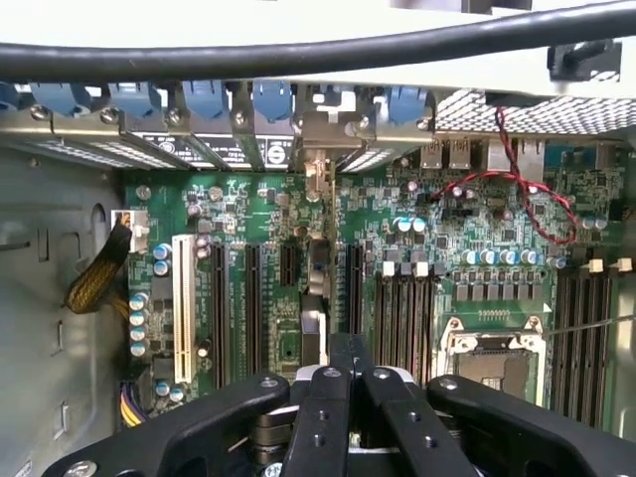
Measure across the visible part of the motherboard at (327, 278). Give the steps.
True size ≈ 31.0 cm
Edges: (128, 274), (610, 285)
Size in the image = sqrt((610 - 128)^2 + (285 - 274)^2) = 482 px
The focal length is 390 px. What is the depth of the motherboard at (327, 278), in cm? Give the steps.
Distance = focal length * true size / size in the image = 390 * 31.0 / 482 = 25.1 cm
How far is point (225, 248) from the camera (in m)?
0.232
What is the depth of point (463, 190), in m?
0.240
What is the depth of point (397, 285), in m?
0.243
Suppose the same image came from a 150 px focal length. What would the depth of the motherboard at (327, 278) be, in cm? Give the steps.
Distance = focal length * true size / size in the image = 150 * 31.0 / 482 = 9.6 cm
